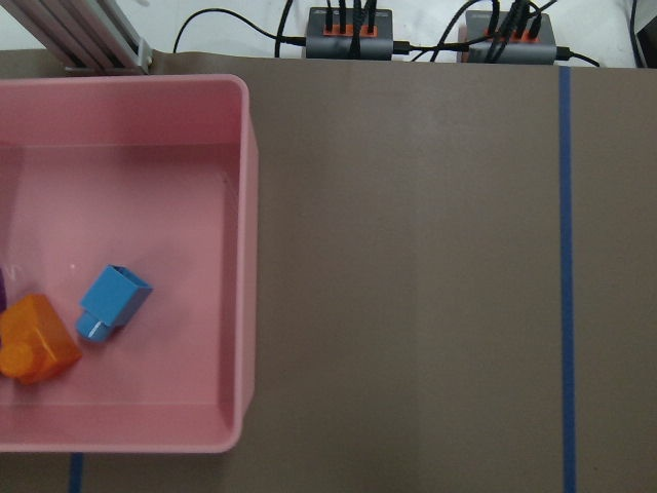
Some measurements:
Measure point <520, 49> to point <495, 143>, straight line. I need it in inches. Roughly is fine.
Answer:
6
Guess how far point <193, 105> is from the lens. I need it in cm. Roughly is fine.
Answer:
35
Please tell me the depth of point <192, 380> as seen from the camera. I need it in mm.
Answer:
385
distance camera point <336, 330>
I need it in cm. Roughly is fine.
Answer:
39
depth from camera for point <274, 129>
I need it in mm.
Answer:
417
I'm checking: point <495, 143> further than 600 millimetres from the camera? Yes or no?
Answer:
no
